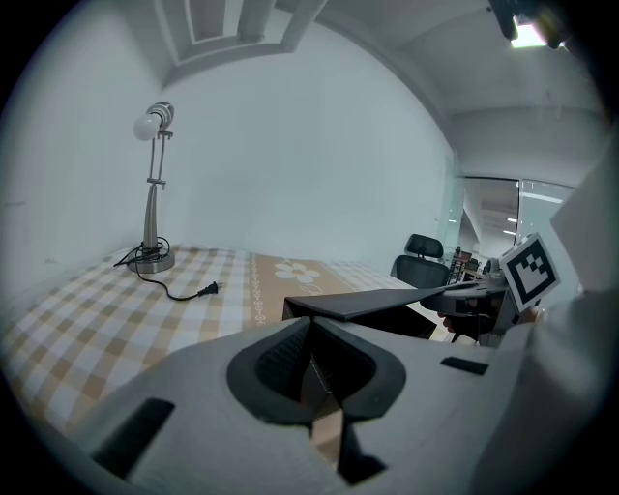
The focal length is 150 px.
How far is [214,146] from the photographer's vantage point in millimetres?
443

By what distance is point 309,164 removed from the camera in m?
0.619

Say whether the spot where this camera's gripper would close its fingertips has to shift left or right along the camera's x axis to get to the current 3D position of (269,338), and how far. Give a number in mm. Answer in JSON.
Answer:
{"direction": "left", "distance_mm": 30}

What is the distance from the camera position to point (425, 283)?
104.8 cm

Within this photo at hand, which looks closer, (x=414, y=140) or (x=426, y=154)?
(x=414, y=140)

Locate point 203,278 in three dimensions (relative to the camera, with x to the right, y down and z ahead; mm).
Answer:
(-284, 82, 338)

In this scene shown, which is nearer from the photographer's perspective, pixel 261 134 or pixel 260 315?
pixel 260 315

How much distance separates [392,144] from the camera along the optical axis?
0.798 metres

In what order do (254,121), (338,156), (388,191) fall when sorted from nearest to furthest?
(254,121) → (338,156) → (388,191)

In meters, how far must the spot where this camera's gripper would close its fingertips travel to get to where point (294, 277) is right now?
0.379

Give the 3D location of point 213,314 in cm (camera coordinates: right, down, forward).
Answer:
(-18.1, 12.5, 23.1)

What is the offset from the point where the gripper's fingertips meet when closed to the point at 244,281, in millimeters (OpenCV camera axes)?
(-190, 40, 272)

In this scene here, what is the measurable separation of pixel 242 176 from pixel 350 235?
0.624 m

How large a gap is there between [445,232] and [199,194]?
94.15 inches

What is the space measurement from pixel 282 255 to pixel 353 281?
1.113ft

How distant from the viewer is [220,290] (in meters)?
0.312

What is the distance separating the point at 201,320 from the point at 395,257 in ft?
4.048

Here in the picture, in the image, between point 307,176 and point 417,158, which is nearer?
point 307,176

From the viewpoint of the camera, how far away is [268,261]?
58.4cm

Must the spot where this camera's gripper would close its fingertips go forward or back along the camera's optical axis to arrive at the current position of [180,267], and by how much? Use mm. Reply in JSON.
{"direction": "forward", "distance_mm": 243}

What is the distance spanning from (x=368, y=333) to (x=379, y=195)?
948mm

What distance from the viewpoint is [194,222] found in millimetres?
490

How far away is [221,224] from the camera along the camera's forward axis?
21.15 inches

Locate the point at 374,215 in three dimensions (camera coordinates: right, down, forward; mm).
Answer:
(412, -210, 863)

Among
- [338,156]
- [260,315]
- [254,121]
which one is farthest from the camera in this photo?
[338,156]

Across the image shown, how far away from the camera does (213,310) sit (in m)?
0.241

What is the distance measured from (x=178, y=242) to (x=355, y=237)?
881 mm
